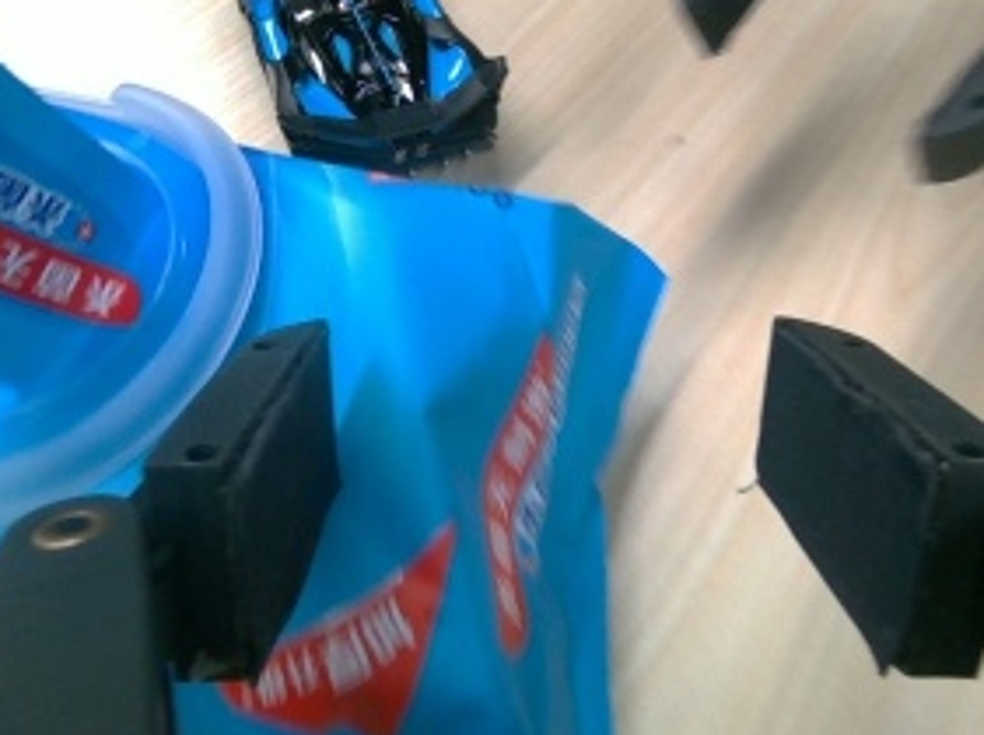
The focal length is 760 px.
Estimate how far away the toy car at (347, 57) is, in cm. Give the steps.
Real size ≈ 6.0 cm
Edges: (272, 79), (454, 26)
Size in pixels = √((454 - 272)² + (79 - 26)²) = 190 px
Depth = focal length × real size / size in pixels = 760 × 6.0 / 190 = 24.0 cm
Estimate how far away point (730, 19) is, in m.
0.184
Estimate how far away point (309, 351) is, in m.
0.091
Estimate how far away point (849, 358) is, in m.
0.084
